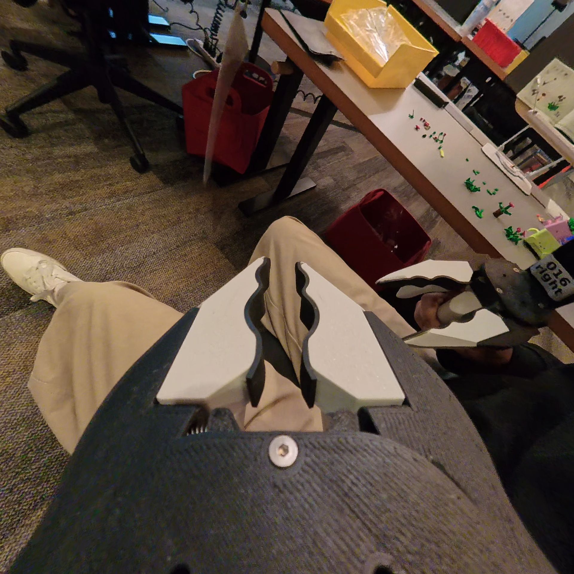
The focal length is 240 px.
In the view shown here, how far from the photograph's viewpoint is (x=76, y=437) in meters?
0.28

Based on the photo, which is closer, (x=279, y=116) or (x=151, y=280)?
(x=151, y=280)

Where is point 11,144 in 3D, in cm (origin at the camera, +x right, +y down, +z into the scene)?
(-97.7, -50.4, 85.3)

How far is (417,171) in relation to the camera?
532 millimetres

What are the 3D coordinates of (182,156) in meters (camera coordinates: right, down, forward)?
(-0.502, -0.626, 1.153)

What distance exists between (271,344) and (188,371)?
28.6cm

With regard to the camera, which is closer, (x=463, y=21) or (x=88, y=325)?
(x=88, y=325)

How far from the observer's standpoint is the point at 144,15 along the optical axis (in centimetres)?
126.6

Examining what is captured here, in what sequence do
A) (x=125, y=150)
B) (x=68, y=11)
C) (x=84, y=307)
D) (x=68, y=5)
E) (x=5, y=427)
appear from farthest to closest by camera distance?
1. (x=68, y=11)
2. (x=125, y=150)
3. (x=68, y=5)
4. (x=5, y=427)
5. (x=84, y=307)

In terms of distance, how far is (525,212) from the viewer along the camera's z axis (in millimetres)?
722

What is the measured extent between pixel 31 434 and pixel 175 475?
0.86m

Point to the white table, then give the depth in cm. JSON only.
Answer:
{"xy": [404, 102], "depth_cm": 70.1}

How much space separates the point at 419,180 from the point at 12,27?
1848 millimetres

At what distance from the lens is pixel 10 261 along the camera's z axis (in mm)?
636

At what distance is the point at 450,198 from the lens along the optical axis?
53.1 centimetres

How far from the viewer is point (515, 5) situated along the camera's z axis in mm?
3106

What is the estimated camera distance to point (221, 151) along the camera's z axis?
3.632 ft

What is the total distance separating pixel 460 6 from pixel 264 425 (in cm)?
330.9
